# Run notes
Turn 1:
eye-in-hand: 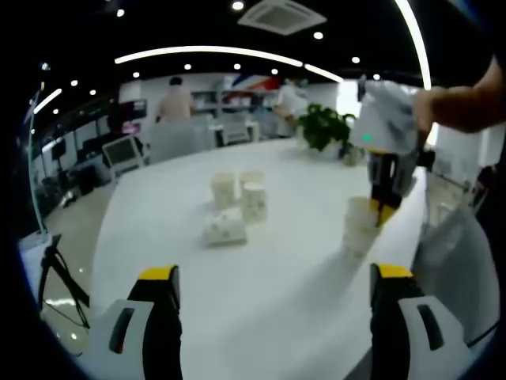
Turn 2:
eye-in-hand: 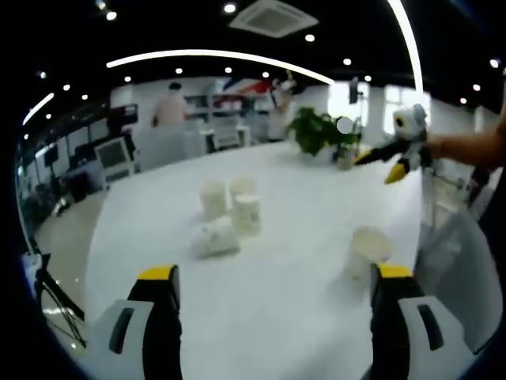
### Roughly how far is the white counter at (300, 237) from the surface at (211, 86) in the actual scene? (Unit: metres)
5.576 m

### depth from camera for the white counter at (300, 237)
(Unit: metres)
0.360 m

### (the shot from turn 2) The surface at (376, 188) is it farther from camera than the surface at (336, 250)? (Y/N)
Y

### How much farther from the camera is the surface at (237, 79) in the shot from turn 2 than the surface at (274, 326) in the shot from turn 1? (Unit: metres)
4.474 m

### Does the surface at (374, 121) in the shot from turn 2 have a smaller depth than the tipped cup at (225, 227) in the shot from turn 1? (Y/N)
N

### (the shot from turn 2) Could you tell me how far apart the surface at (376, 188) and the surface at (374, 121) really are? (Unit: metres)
5.142 m

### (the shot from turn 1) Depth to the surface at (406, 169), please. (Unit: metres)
0.165 m

